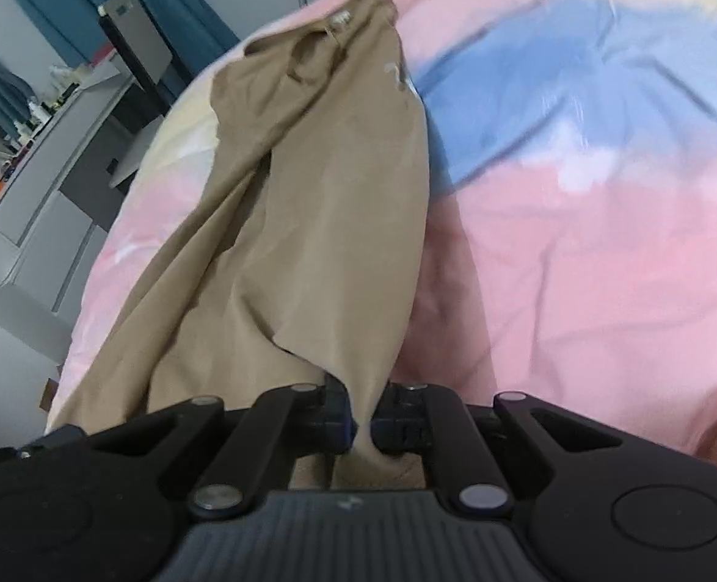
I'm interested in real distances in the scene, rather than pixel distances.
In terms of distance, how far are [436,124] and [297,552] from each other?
0.356 meters

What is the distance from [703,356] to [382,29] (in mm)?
448

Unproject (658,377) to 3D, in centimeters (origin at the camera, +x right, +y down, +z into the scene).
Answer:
(13.8, 4.2, 17.4)

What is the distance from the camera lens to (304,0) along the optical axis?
4.902 feet

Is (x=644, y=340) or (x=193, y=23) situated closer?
(x=644, y=340)

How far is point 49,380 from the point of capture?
1.308 metres

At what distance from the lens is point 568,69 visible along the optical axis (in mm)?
310

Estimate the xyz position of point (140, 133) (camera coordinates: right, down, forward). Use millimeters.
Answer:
(-915, -646, 1663)

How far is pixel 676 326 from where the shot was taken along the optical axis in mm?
180

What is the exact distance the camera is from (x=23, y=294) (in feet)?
3.290

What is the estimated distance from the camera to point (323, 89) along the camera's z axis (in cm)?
42.9

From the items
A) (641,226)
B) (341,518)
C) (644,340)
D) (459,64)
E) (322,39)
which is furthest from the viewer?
(322,39)

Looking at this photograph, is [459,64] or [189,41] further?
[189,41]

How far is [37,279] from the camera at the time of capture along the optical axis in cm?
104.0

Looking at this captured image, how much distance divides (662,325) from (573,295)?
0.053 metres

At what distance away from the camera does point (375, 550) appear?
0.171ft

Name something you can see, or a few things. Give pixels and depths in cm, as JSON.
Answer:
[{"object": "bedspread", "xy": [620, 198], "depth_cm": 23.8}, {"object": "grey desk", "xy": [33, 186], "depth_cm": 106.9}, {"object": "chair", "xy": [138, 41], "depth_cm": 118.6}]

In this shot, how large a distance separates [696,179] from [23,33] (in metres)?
2.277
